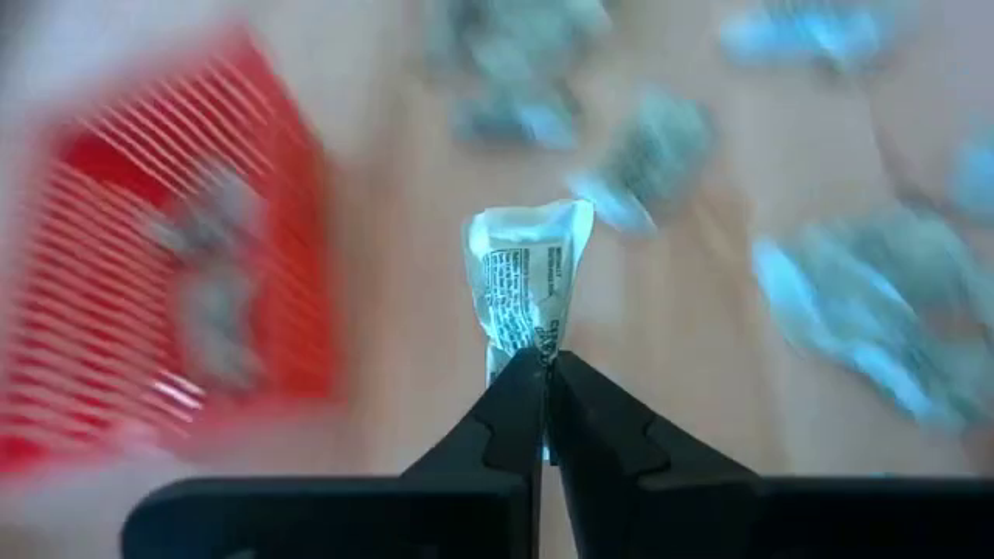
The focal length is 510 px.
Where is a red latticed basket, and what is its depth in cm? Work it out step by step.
Location: (104, 388)
Edge pixels: (153, 68), (169, 446)
Size in pixels = √((169 - 153)² + (446 - 68)²) = 378 px
True size ≈ 15.6 cm
Distance from the camera = focal length × true size / size in pixels = 510 × 15.6 / 378 = 21.0 cm
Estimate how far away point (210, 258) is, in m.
0.23
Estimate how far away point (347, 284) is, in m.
0.21
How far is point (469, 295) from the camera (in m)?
0.19
